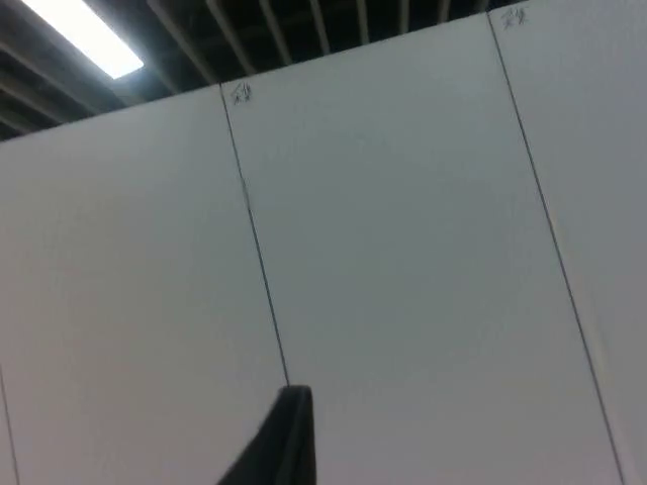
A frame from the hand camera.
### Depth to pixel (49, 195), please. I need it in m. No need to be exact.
About 0.80 metres.

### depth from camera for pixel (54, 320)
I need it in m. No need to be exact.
Close to 0.79 metres.

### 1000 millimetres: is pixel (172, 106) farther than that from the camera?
No

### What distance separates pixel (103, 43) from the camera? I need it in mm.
2327 millimetres, roughly.

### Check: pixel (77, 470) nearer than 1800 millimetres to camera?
Yes

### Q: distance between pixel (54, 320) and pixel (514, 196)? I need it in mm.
Close to 579 millimetres.

